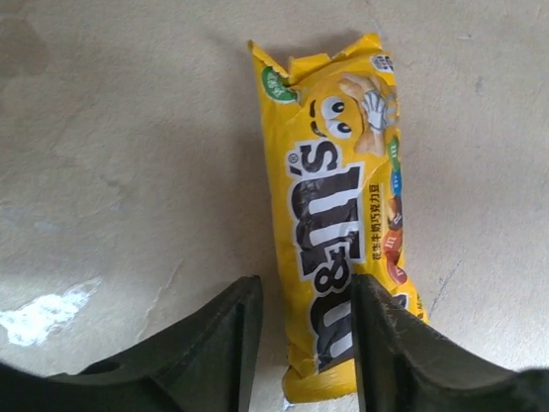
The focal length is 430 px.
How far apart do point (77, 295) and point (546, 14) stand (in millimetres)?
236

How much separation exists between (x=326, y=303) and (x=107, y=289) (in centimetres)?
7.1

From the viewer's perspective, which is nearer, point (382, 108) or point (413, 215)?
point (382, 108)

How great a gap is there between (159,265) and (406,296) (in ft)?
0.28

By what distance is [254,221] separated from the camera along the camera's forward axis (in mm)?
156

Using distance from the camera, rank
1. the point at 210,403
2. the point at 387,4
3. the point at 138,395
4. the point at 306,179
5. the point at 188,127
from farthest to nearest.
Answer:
the point at 387,4 > the point at 188,127 > the point at 306,179 > the point at 210,403 > the point at 138,395

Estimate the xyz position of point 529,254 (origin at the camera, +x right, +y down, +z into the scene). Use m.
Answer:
(0.119, 0.022, 0.183)

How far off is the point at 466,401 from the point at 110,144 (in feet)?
0.44

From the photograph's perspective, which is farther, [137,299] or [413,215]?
[413,215]

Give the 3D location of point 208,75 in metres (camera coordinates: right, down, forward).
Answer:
(-0.023, -0.046, 0.155)

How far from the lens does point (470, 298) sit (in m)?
0.17

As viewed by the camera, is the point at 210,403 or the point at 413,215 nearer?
the point at 210,403

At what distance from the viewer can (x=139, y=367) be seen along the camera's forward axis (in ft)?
0.24

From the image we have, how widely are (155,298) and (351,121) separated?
0.09m

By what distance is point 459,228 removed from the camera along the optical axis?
0.576ft

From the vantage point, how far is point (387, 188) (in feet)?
0.46

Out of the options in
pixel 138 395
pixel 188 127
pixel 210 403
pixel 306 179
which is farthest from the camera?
pixel 188 127

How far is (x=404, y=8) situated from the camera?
0.574 feet

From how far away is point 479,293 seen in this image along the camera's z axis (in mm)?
176

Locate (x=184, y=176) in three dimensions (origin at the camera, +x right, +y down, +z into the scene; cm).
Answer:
(-3.0, -1.0, 15.1)

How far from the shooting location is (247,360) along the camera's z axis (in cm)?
12.5

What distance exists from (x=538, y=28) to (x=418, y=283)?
0.455ft

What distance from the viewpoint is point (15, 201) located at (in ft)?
0.46
